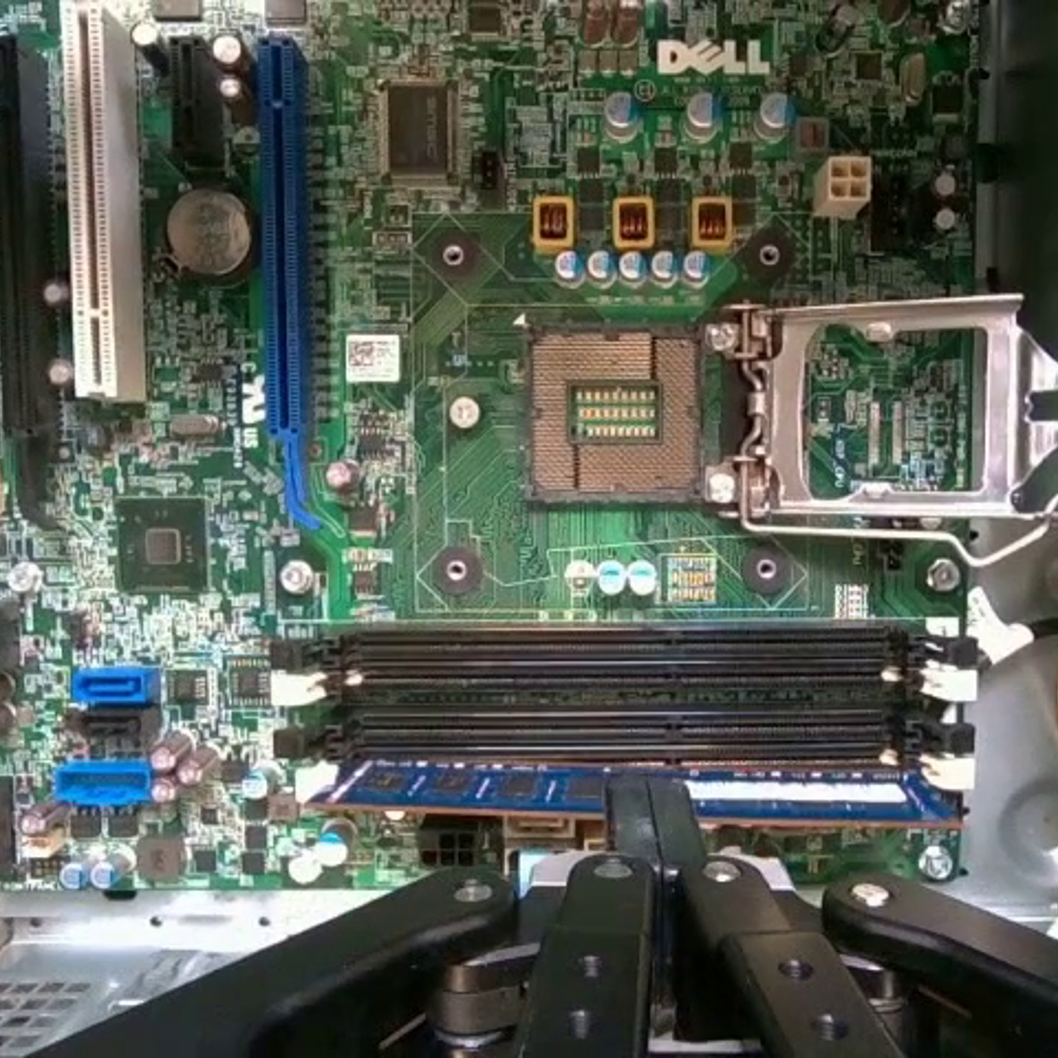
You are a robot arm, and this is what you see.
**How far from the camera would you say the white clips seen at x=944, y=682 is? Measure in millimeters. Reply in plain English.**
The depth of the white clips seen at x=944, y=682 is 198 millimeters.

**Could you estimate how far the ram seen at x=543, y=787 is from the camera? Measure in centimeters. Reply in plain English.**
From where the picture was taken, the ram seen at x=543, y=787 is about 19.2 centimeters away.

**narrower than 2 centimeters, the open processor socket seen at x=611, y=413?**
nope

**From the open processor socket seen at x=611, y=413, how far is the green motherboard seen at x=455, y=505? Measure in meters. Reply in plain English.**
In the real scene, the open processor socket seen at x=611, y=413 and the green motherboard seen at x=455, y=505 are separated by 0.044 meters, point to point.

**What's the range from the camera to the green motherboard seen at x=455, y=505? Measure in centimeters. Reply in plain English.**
The green motherboard seen at x=455, y=505 lies at roughly 21.2 centimeters from the camera.

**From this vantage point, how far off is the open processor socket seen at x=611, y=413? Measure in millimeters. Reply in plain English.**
From the lens, the open processor socket seen at x=611, y=413 is about 210 millimeters away.

